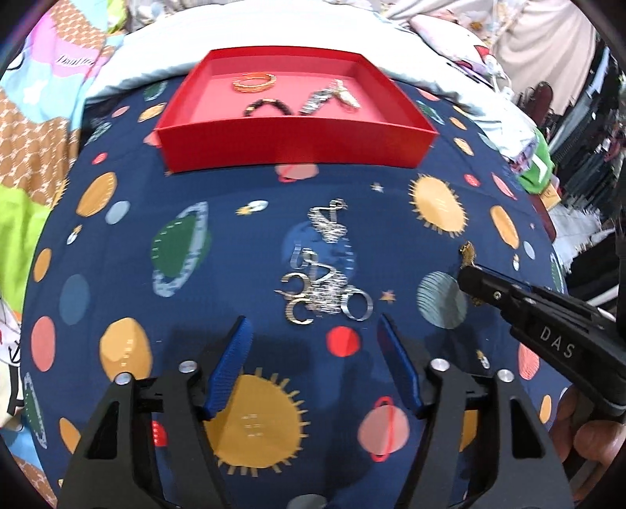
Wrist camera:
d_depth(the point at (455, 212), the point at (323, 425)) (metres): 0.09
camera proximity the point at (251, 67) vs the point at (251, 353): point at (251, 353)
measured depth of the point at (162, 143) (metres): 0.15
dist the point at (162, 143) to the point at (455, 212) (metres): 0.27
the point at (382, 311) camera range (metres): 0.15
